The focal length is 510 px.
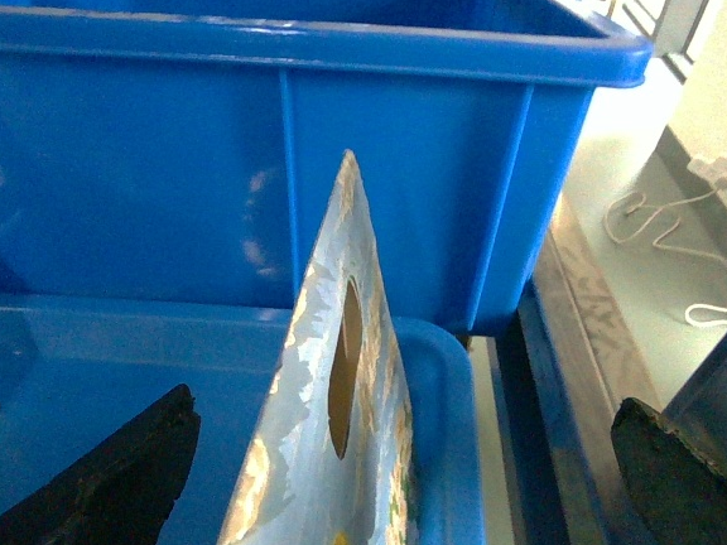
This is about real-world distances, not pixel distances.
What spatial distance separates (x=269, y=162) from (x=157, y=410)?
154mm

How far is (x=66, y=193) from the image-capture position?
243 millimetres

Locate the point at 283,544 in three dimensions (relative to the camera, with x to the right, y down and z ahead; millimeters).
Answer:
(-10, 35, 64)

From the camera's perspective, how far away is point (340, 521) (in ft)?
0.295

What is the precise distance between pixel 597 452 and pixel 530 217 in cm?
10.9

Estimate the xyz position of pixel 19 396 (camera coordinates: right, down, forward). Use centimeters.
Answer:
(-18.5, 6.7, 26.7)

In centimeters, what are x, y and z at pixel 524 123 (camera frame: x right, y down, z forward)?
(6.7, -6.2, 21.1)

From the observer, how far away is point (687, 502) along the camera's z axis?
79 millimetres

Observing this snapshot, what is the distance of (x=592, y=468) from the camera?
0.678ft

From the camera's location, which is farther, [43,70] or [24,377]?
[24,377]

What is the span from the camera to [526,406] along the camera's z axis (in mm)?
268

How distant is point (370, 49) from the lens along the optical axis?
0.628 feet

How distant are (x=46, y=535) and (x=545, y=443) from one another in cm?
23.2

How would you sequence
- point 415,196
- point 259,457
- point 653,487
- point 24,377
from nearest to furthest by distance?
point 259,457, point 653,487, point 415,196, point 24,377

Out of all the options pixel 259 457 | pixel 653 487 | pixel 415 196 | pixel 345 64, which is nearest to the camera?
pixel 259 457

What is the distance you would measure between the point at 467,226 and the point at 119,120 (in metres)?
0.162

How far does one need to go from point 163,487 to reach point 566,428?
0.644ft

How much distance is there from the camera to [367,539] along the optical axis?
0.114 meters

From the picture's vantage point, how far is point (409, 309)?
0.907ft

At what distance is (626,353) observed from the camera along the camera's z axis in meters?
0.274

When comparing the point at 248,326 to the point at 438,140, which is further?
the point at 248,326

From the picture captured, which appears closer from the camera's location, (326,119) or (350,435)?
(350,435)

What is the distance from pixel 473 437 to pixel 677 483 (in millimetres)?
140
